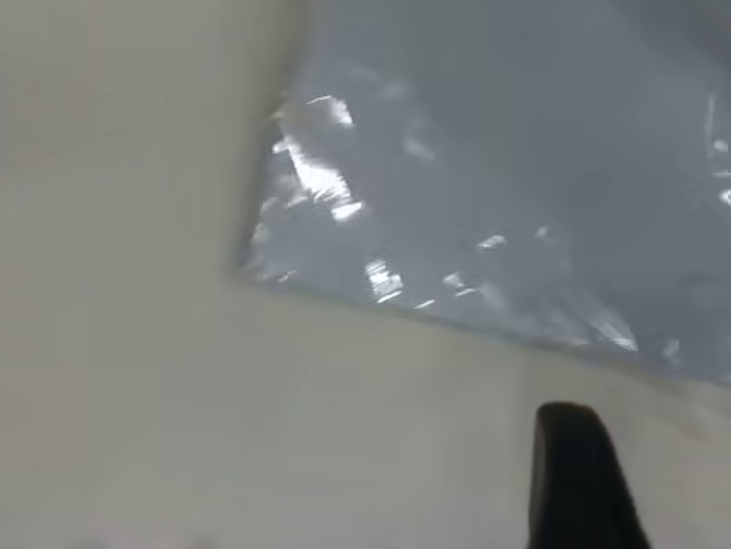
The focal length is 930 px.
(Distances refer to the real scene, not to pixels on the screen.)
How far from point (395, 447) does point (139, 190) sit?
0.471 feet

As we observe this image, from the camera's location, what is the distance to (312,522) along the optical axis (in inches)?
14.92

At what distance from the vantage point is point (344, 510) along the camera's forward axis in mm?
380

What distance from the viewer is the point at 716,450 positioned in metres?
0.40

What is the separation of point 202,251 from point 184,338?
35 mm

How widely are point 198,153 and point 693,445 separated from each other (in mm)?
239

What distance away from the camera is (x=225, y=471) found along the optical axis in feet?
1.23

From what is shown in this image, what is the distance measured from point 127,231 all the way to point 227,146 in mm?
51

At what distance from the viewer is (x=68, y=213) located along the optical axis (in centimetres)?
36.4

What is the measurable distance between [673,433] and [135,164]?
24.7 cm

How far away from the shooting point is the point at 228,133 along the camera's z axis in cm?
36.8

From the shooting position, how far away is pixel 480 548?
0.39 metres

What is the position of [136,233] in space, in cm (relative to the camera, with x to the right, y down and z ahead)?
(-8.8, -1.6, 36.6)

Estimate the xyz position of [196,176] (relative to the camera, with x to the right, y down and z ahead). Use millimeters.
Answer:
(-66, -38, 368)

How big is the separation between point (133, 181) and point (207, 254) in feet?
0.13

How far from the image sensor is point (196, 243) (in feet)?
1.21

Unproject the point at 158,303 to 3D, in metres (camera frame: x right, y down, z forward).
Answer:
(-0.081, 0.011, 0.368)

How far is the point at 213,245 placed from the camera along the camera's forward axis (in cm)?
36.9
